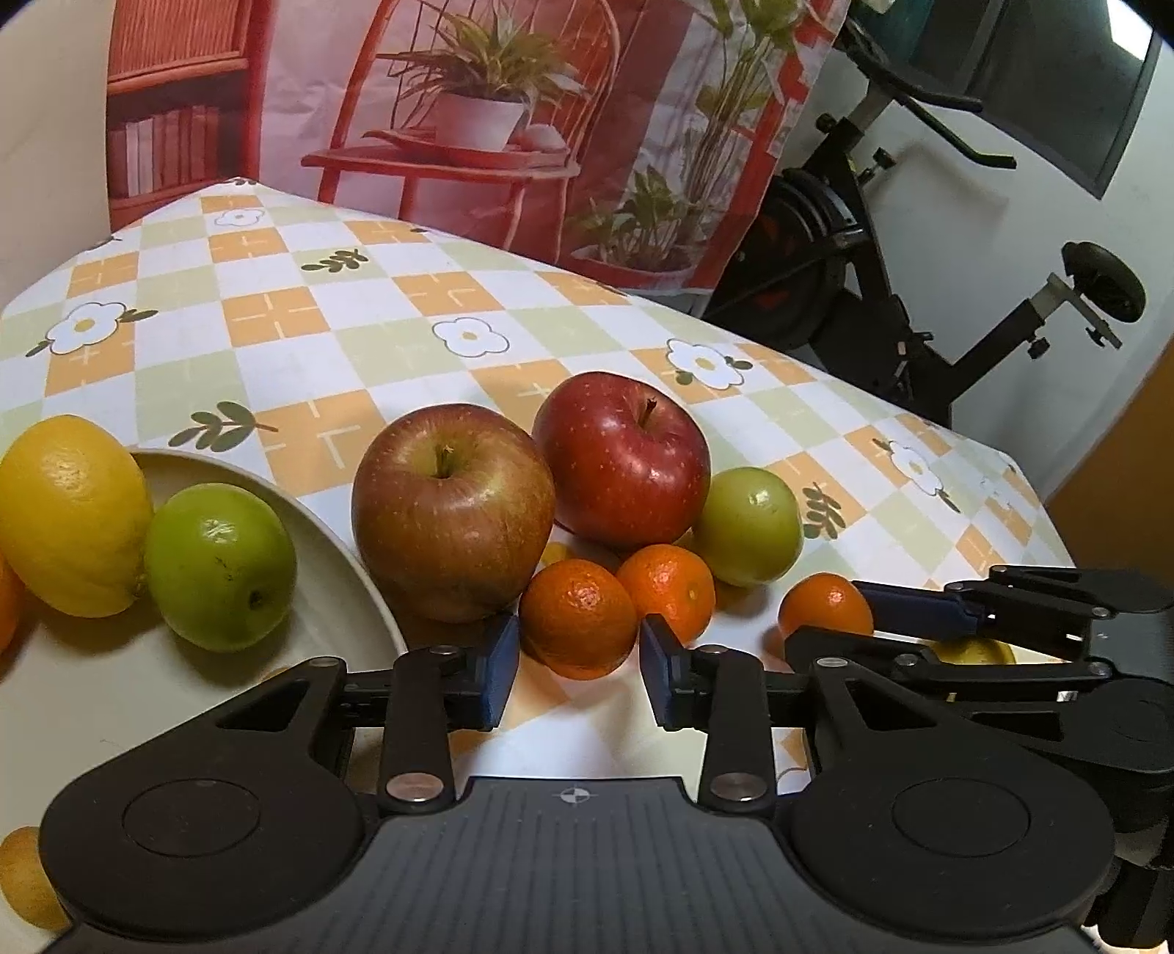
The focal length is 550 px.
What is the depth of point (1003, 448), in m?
1.147
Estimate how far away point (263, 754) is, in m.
0.064
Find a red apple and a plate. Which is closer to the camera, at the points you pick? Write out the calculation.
Red apple: pixel (454, 492), depth ~ 15.2 cm
Plate: pixel (136, 664), depth ~ 12.8 cm
Depths: 12.8 < 15.2
Closer to the camera: plate
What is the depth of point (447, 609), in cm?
15.8
